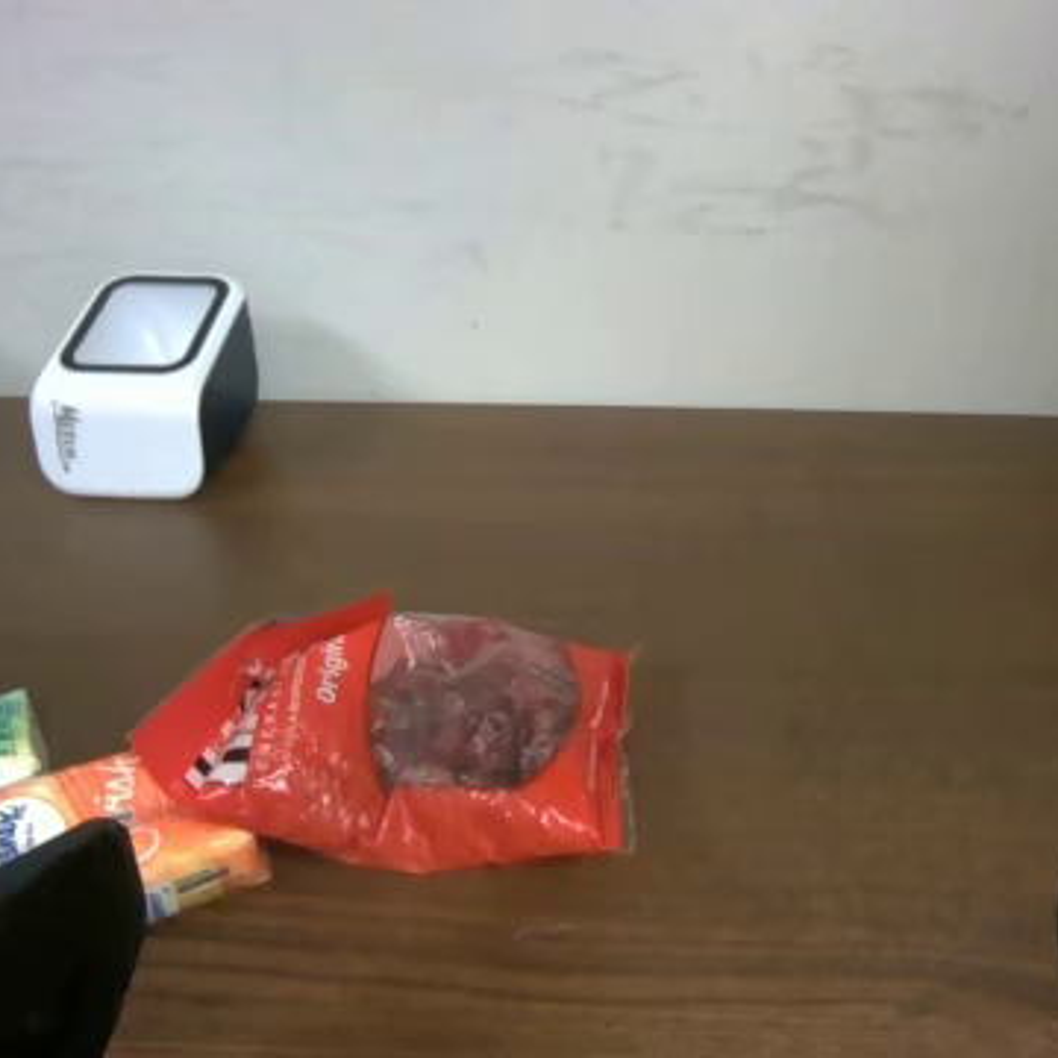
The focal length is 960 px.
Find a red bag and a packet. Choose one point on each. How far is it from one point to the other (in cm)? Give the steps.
Red bag: pixel (386, 736), depth: about 30.8 cm
Packet: pixel (204, 862), depth: about 27.9 cm
Difference in the image plane: about 5.7 cm
Depth difference = 30.8 - 27.9 = 2.9 cm
Straight-line distance = sqrt(difference in the image plane^2 + depth difference^2) = sqrt(5.7^2 + 2.9^2) = 6.4 cm
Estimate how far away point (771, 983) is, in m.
0.269
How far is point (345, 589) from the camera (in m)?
0.440
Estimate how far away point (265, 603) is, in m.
0.428
